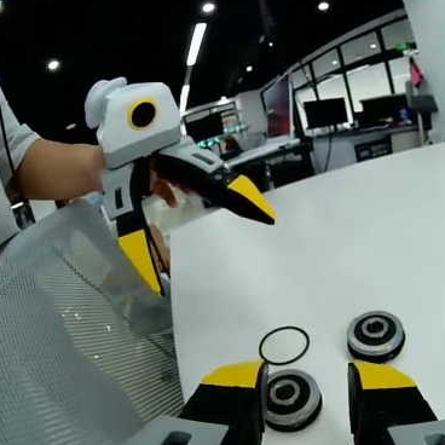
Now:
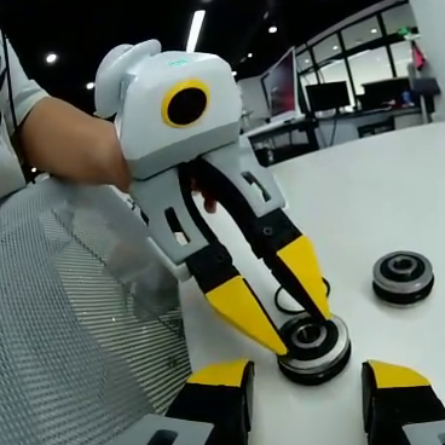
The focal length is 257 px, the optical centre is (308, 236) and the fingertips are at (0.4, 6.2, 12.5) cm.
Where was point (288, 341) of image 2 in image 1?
[267, 396]
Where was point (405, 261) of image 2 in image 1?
[378, 324]
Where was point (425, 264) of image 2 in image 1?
[396, 325]
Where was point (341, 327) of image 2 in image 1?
[313, 385]
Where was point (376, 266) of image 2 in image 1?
[351, 327]
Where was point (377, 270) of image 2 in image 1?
[352, 331]
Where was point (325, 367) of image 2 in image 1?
[299, 420]
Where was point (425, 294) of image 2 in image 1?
[397, 351]
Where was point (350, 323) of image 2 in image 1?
[322, 378]
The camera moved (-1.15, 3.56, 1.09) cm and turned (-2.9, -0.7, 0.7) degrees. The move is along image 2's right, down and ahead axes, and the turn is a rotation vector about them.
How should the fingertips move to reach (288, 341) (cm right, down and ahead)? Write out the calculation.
In image 1: (267, 396)
Lens distortion: too large to triangulate
Depth by eye ≈ 13.1 cm
Right of the camera ≈ -1.1 cm
Down from the camera ≈ 5.7 cm
From the fingertips = (right, down, depth) - fingertips = (-1.1, 5.7, 13.1) - (0.4, 6.2, 12.5) = (-1.5, -0.5, 0.6) cm
Between the fingers? maybe
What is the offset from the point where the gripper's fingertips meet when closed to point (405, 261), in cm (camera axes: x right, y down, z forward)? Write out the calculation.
In image 1: (378, 324)
Lens distortion: too large to triangulate
Depth by eye ≈ 16.6 cm
Right of the camera ≈ 6.7 cm
Down from the camera ≈ 1.7 cm
From the fingertips = (right, down, depth) - fingertips = (6.7, 1.7, 16.6) - (0.4, 6.2, 12.5) = (6.3, -4.5, 4.1) cm
Between the fingers? no
